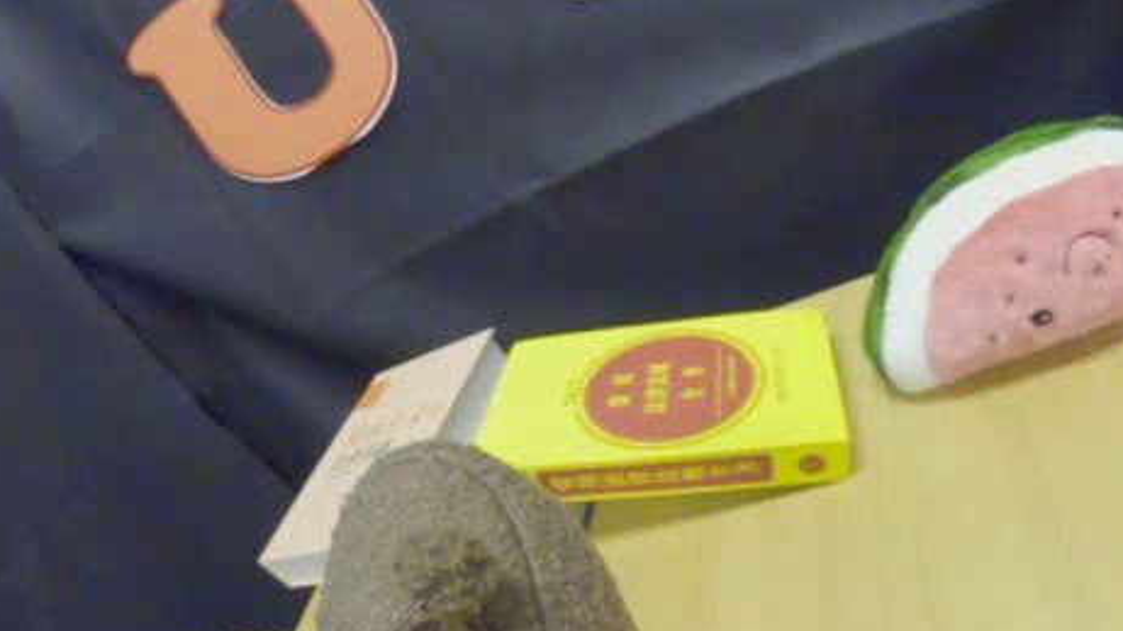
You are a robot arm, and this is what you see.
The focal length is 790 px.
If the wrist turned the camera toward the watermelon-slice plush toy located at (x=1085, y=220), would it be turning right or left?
right

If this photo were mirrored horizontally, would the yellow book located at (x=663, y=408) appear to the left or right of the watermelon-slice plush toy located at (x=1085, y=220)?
right

